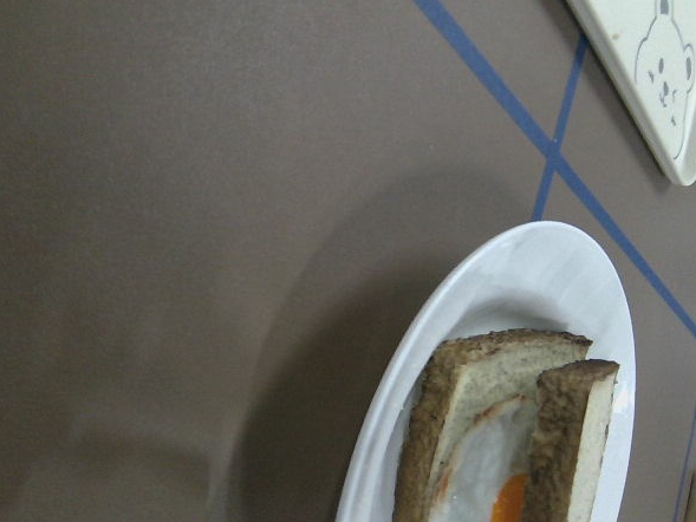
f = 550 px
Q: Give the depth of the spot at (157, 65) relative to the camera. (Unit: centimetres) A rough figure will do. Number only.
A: 14
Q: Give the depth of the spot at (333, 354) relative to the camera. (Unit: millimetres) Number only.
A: 191
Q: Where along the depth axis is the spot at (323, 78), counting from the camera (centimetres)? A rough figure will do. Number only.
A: 18
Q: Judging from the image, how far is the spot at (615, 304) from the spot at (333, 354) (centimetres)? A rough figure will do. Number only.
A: 16
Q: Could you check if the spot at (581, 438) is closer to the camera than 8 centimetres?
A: No.
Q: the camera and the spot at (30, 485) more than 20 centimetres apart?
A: No.
